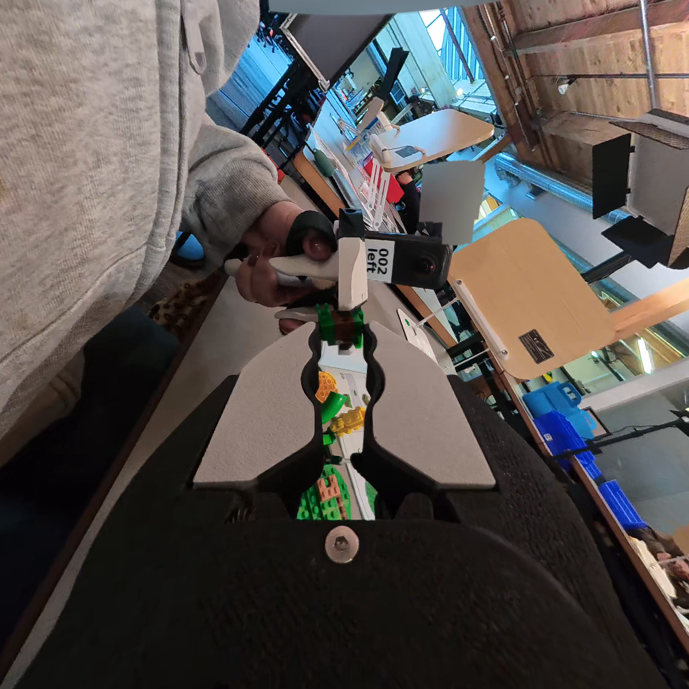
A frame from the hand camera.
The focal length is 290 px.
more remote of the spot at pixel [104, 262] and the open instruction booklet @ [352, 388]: open instruction booklet @ [352, 388]
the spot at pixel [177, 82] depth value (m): 0.10
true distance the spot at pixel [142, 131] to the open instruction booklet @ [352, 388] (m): 0.32
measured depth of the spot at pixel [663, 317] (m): 2.38
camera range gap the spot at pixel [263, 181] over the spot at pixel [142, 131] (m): 0.16
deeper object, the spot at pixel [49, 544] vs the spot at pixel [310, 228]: spot at pixel [49, 544]
